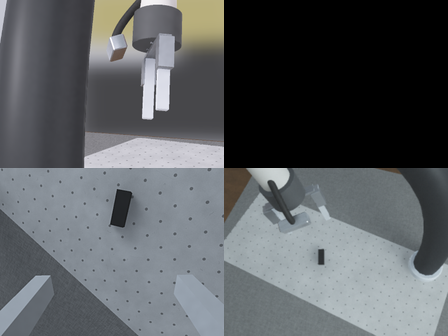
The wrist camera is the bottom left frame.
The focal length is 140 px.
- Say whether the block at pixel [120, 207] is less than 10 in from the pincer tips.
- yes
